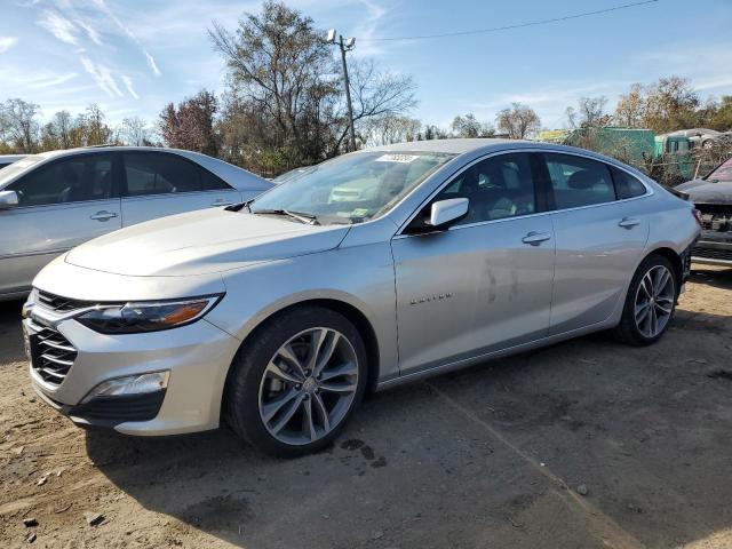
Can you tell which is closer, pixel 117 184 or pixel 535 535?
pixel 535 535

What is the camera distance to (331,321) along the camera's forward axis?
9.78ft

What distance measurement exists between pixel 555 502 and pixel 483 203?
1783mm

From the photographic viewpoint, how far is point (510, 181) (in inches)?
153

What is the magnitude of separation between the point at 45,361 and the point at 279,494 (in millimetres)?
1288

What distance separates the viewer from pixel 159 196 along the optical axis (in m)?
6.09

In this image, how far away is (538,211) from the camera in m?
3.93

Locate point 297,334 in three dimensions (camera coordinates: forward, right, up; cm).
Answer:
(288, -33, -29)

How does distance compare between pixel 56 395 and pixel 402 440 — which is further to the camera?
pixel 402 440

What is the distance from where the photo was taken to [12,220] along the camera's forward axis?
5348 millimetres

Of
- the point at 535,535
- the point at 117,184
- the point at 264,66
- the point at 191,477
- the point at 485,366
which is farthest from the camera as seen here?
the point at 264,66

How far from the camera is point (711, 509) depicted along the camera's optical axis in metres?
2.63

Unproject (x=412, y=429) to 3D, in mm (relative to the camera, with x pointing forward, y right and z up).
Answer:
(3355, 260, -870)

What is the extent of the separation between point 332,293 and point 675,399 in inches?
93.8

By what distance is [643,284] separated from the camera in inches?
180

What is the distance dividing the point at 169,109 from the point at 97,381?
50589mm

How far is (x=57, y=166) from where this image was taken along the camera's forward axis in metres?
5.67

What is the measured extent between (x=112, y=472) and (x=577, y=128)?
19.5m

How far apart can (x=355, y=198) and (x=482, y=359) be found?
1266mm

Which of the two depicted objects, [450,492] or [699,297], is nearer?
[450,492]

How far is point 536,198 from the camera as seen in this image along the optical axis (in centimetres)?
396

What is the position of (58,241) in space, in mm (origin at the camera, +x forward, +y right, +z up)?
(5508, -2831, 300)

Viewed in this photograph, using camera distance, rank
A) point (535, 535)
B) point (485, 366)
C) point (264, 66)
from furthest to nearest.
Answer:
point (264, 66)
point (485, 366)
point (535, 535)
